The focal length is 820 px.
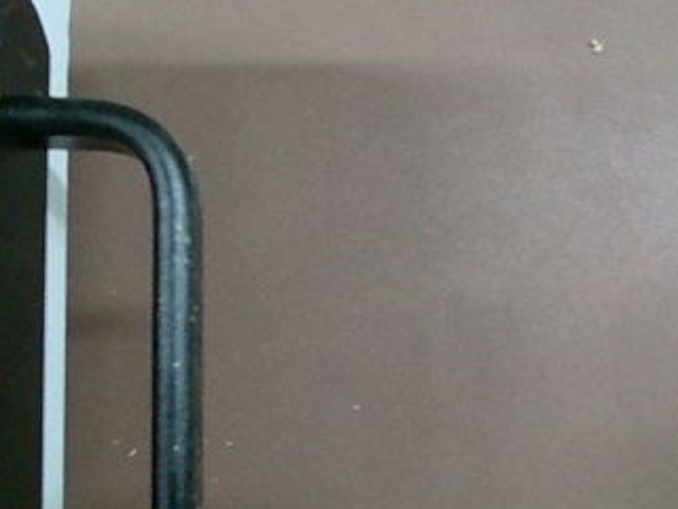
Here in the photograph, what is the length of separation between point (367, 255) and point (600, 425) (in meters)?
0.107

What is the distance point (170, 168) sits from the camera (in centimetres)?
15.2

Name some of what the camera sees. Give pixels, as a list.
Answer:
- black handle [174,376]

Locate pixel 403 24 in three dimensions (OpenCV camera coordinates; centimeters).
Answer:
(2.5, -8.8, 31.4)

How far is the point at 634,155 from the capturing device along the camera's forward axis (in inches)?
12.04

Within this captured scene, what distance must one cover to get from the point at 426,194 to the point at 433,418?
83 mm

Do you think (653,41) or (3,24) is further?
(653,41)

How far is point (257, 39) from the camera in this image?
1.030 feet

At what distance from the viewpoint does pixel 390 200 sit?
0.306 metres

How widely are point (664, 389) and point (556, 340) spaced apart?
0.046 m

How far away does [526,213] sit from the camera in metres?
0.305

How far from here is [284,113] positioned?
1.019 ft

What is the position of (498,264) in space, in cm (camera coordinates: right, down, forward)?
(6.0, 0.4, 30.3)

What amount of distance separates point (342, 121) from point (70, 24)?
0.104 meters

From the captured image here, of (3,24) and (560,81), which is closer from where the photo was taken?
(3,24)

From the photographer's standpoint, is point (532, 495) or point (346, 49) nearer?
point (532, 495)

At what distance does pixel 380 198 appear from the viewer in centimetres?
30.6

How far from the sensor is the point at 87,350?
30.3 centimetres
